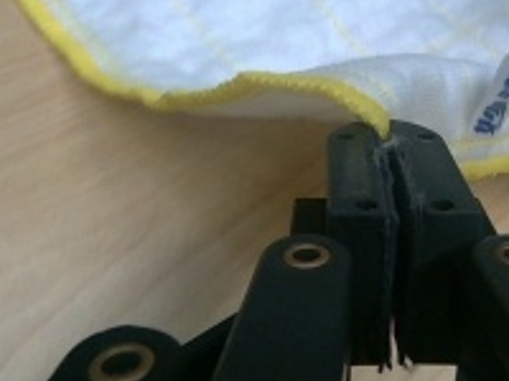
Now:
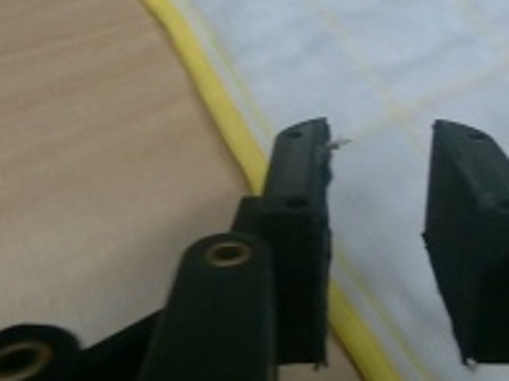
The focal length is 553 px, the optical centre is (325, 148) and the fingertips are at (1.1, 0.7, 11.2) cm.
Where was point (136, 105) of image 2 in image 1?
[39, 137]
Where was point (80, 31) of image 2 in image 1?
out of view
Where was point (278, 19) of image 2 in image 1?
[172, 50]
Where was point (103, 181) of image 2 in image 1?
[9, 210]
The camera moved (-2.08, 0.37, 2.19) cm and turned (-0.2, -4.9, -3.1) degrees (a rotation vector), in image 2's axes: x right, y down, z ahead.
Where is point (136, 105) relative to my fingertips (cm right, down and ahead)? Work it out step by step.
In image 1: (39, 137)
Lens distortion: small
Corrected for the turn = (39, 137) rotated by (0.2, 4.9, 3.1) degrees = (97, 122)
Disparity in x = 97 − 136 = -39 px
Pixels from centre = 97 − 325 = -228 px
Depth = (focal length × move right − pixels from centre × move ahead) ÷ disparity = (553 × (-2.08) − (-228) × 2.19) ÷ (-39) = (-1150.24 − (-499.32)) ÷ (-39) = -650.92 ÷ (-39) = 16.7 cm
Right of the camera = (x − centre x) × depth ÷ focal length = (136 − 325) × 16.7 ÷ 553 = -5.7 cm
Down from the camera = (y − centre y) × depth ÷ focal length = (105 − 148) × 16.7 ÷ 553 = -1.3 cm
Offset = (right, down, depth) − fingertips = (-5.7, -1.3, 16.7) − (1.1, 0.7, 11.2) = (-6.8, -2.0, 5.5) cm
Is that point where the fingertips would close? no
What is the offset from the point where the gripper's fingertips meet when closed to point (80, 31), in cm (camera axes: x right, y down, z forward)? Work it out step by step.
In image 1: out of view, so can't triangulate
Estimated depth ≈ 17.1 cm
Right of the camera = (x − centre x) × depth ÷ focal length = (80 − 325) × 17.1 ÷ 553 = -7.6 cm
Down from the camera = (y − centre y) × depth ÷ focal length = (31 − 148) × 17.1 ÷ 553 = -3.6 cm
Offset = (right, down, depth) − fingertips = (-7.6, -3.6, 17.1) − (1.1, 0.7, 11.2) = (-8.7, -4.3, 5.9) cm
Is that point where the fingertips would close? no
